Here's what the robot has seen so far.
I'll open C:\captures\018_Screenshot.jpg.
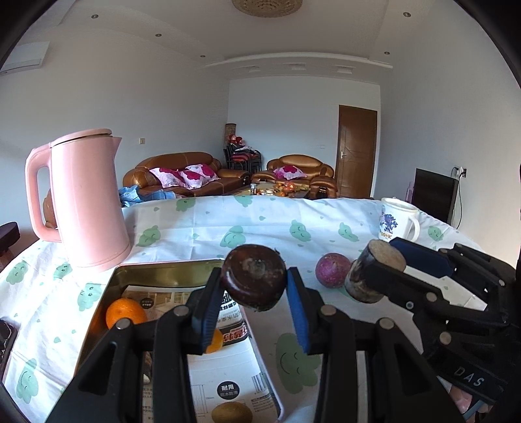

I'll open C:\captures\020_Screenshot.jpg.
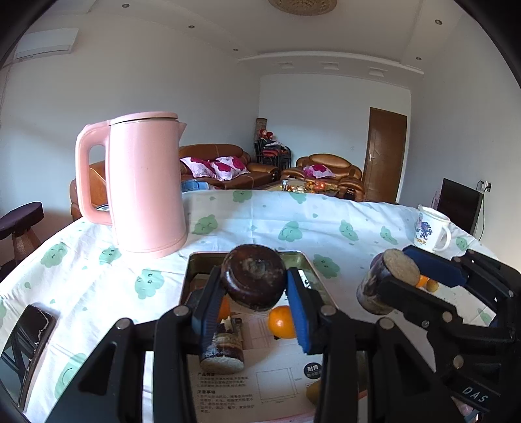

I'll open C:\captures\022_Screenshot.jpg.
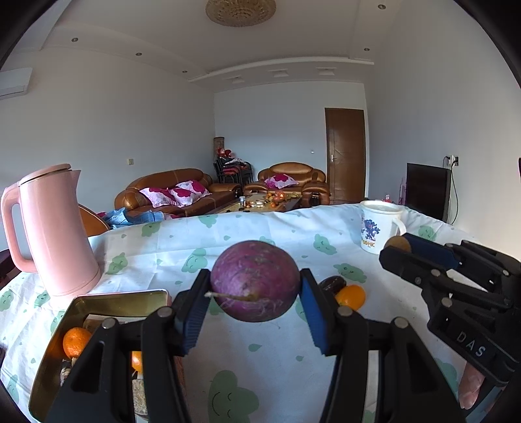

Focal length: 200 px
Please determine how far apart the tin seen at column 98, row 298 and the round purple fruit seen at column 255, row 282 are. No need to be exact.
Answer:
approx. 24 cm
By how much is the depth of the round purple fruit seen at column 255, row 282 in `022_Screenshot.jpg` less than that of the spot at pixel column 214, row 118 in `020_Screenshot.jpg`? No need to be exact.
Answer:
308 cm
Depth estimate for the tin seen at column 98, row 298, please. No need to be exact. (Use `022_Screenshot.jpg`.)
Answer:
approx. 19 cm
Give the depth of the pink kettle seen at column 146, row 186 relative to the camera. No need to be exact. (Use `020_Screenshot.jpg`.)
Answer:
approx. 26 cm
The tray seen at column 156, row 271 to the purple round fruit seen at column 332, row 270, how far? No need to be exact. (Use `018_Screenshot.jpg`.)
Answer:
approx. 23 cm
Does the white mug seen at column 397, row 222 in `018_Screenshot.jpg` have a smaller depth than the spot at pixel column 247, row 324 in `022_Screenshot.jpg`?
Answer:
no
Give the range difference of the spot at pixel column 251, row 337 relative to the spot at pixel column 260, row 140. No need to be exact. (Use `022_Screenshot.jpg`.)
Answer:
approx. -401 cm
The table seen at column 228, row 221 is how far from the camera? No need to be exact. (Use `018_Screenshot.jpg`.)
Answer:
approx. 42 cm
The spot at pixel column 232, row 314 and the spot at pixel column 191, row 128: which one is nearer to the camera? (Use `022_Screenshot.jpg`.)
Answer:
the spot at pixel column 232, row 314
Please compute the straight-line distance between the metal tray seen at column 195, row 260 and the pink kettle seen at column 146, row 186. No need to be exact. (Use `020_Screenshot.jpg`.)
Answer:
approx. 14 cm
